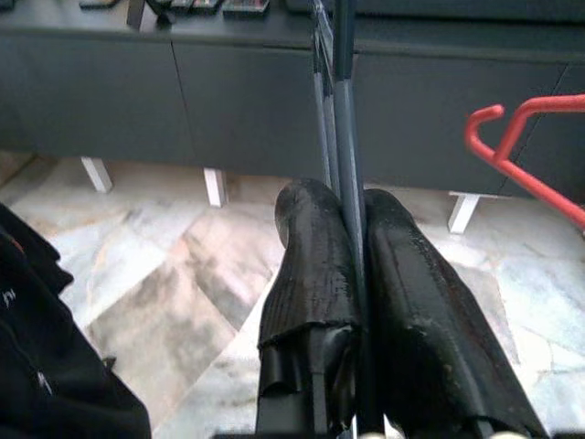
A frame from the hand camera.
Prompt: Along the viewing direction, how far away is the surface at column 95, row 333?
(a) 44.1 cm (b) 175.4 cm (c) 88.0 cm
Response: c

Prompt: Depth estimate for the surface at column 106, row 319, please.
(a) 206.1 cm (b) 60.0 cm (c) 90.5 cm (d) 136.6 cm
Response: c

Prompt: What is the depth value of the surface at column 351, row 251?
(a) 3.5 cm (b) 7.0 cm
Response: b

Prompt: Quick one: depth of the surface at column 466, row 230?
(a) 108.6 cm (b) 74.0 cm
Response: a

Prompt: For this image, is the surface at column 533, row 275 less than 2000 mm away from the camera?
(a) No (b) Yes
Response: b

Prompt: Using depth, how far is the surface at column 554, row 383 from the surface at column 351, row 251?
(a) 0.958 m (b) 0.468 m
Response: a

